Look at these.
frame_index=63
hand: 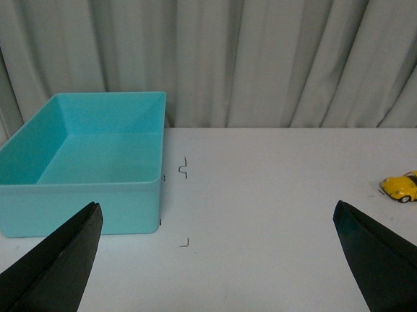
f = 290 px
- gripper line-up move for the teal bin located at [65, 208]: Left by 0.170 m, down by 0.196 m.
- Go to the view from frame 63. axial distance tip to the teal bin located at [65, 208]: 0.210 m.
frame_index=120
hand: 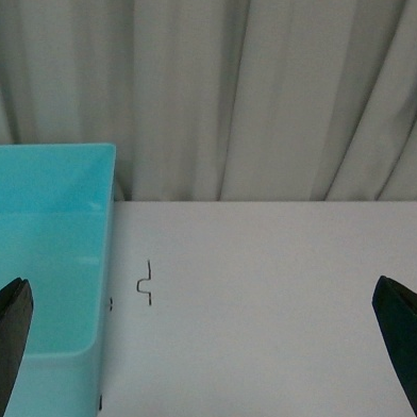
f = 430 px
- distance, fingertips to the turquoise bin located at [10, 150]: 0.443 m.
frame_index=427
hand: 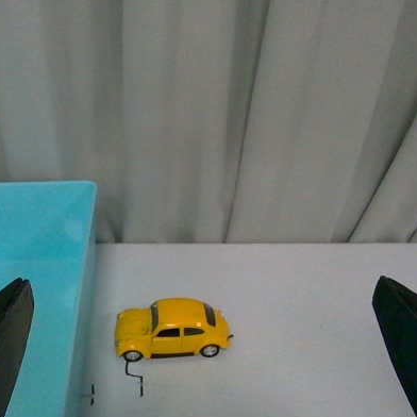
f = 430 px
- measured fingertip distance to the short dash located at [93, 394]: 0.302 m.
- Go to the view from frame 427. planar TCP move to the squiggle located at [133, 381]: Left by 0.030 m, down by 0.257 m.
